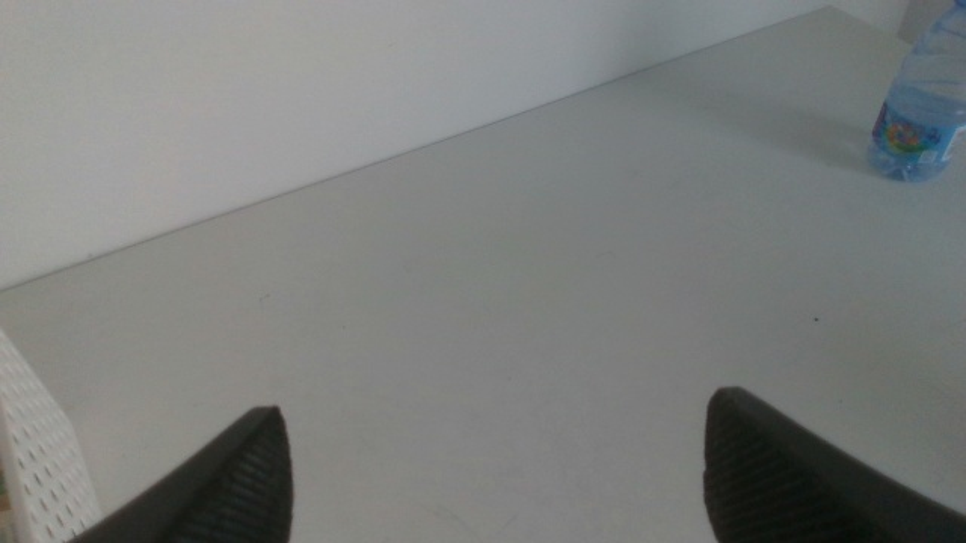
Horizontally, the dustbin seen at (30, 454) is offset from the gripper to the left.
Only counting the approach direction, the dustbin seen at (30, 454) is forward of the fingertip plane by 7.7 in.
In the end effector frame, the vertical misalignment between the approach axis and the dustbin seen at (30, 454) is 5.6 in down.
